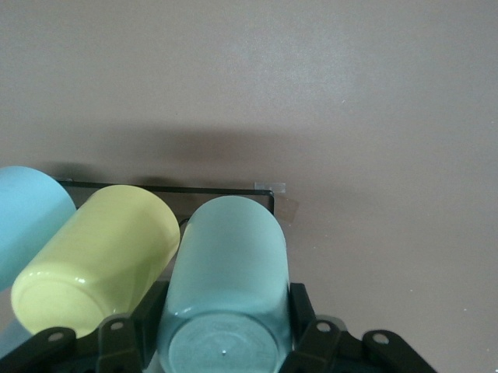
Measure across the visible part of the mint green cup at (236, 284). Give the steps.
Real size: about 5.5 cm
Opposite edges: (169, 284), (289, 284)
Size in pixels = 289 - 169 = 120 px
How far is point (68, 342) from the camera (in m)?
0.103
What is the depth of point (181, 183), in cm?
29.6
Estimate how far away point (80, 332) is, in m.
0.155
